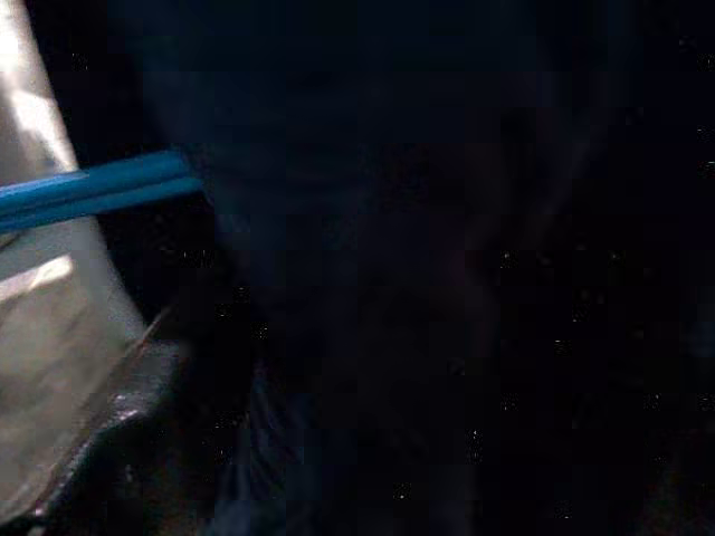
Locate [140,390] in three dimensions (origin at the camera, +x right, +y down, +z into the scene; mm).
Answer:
(-27, 15, 55)

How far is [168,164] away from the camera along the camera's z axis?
7.6cm

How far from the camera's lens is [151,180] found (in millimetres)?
77

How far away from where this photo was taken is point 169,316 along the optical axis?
6.8 centimetres

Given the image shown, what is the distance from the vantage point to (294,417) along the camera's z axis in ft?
0.227

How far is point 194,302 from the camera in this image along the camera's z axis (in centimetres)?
7.0

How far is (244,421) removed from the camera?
7.1 centimetres

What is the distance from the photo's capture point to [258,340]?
0.071 metres

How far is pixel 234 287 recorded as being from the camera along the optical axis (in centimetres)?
7.3

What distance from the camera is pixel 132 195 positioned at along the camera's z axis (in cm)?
7.8
